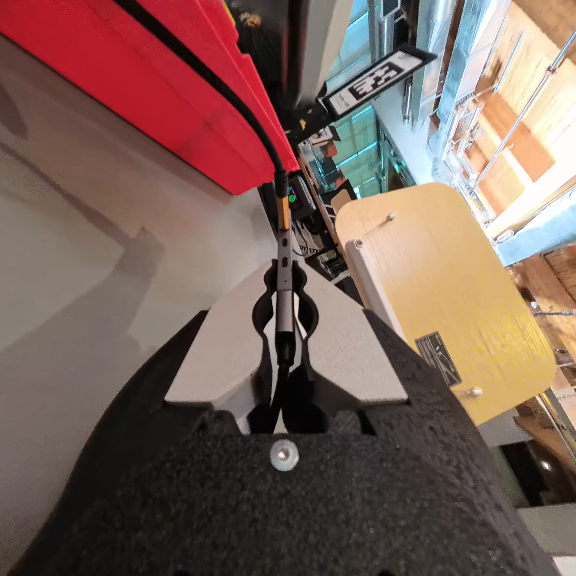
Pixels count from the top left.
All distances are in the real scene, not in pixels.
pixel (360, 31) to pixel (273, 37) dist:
600.9 centimeters
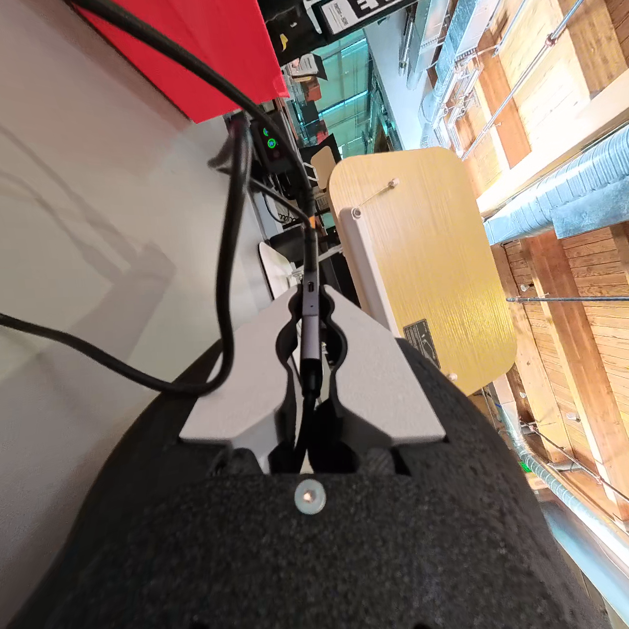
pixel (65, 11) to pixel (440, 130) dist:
560.1 centimeters
